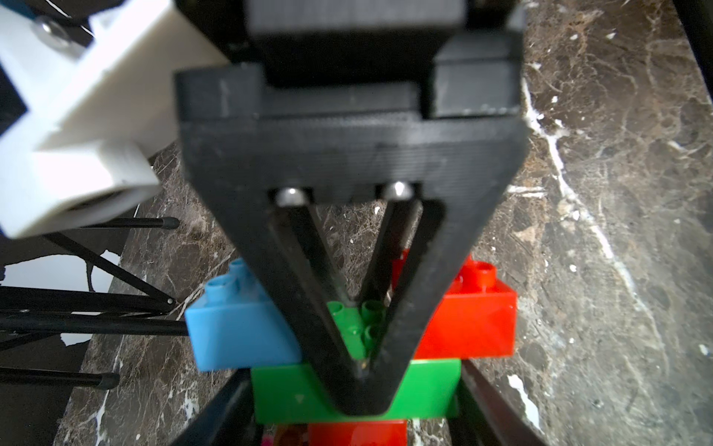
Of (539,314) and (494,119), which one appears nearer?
(494,119)

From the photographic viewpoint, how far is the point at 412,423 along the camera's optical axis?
197 mm

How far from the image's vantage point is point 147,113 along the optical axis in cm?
7.5

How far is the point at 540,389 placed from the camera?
0.574ft

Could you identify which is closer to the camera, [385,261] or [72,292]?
[385,261]

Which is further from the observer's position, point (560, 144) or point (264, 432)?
point (560, 144)

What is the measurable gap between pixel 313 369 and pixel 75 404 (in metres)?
0.524

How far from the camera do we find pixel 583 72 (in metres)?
0.229

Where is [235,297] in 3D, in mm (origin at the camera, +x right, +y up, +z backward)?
(-34, -23, -74)

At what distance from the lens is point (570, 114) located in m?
0.222

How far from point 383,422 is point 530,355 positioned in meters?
0.164

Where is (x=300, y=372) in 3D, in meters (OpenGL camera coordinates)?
(-0.015, -0.043, -0.074)

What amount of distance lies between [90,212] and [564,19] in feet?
1.288

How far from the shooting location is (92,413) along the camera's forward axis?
338 millimetres

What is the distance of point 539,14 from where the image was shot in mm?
263

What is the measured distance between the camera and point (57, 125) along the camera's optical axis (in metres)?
0.062

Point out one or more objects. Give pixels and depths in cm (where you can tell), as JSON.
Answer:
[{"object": "green bar", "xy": [293, 393], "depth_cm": 7.5}, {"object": "orange-red stem brick", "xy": [358, 434]}]

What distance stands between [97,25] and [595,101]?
0.325 metres
